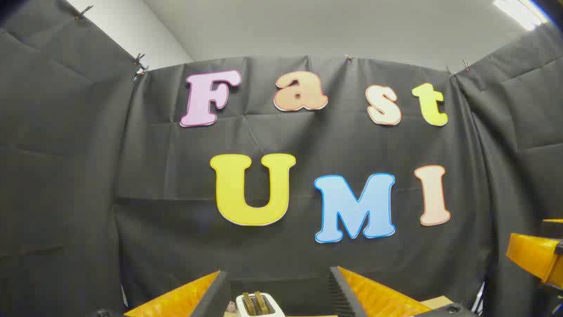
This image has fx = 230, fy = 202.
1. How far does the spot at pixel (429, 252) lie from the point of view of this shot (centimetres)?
76.6 centimetres.
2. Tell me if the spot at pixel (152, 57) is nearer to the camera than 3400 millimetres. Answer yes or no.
Yes.
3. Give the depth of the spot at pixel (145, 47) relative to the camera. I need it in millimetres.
1633 millimetres.
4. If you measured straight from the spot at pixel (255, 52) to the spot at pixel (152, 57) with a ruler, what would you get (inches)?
48.2 inches.
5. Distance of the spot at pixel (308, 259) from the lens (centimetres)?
83.1 centimetres.
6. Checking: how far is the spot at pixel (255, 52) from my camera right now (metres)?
2.460 metres.
